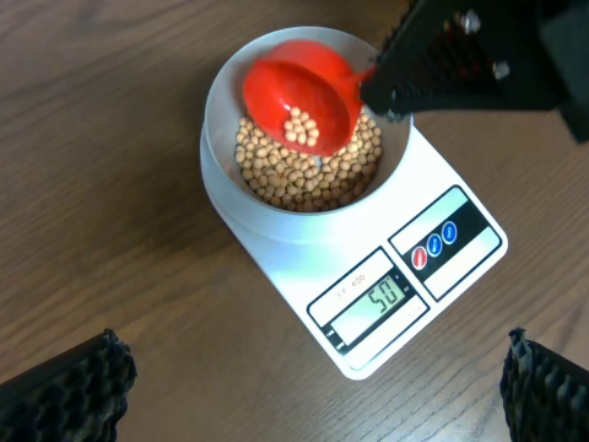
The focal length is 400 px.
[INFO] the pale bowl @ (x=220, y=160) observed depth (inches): 9.1
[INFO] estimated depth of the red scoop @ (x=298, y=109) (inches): 8.9
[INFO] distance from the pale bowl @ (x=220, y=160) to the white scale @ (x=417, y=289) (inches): 6.1
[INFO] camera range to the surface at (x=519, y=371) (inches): 3.6
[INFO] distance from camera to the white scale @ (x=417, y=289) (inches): 10.6
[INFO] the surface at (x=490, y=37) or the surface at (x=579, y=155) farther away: surface at (x=579, y=155)
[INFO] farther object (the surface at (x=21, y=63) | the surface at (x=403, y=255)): surface at (x=21, y=63)
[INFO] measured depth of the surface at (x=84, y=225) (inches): 11.9
